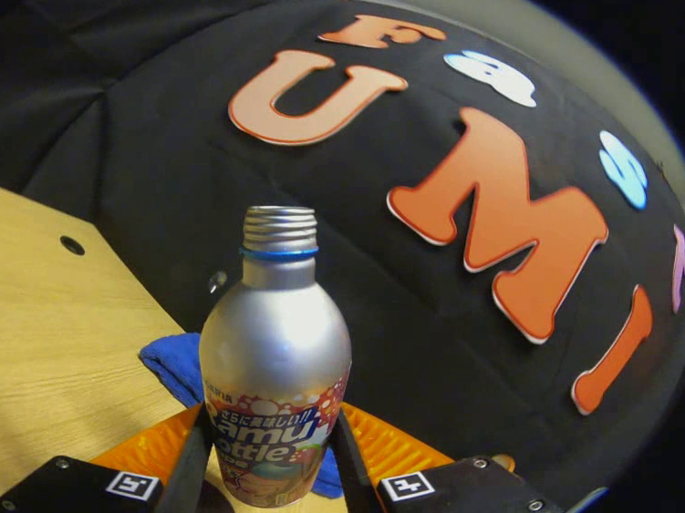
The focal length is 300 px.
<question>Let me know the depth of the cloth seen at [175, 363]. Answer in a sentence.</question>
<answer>I'd estimate 0.26 m.</answer>
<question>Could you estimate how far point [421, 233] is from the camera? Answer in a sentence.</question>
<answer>It's roughly 0.42 m from the lens.</answer>
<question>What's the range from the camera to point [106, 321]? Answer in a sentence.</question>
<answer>I'd estimate 0.27 m.</answer>
